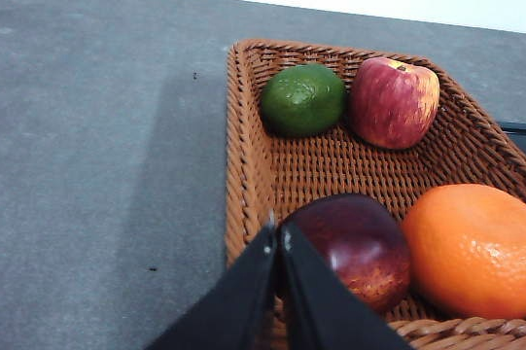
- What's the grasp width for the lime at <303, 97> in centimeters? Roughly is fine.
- 7 cm
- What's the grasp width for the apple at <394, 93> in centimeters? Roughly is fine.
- 7 cm
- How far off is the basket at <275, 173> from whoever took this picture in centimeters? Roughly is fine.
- 32 cm
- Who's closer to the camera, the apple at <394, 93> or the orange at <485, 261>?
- the orange
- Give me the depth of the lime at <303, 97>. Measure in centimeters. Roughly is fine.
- 34 cm
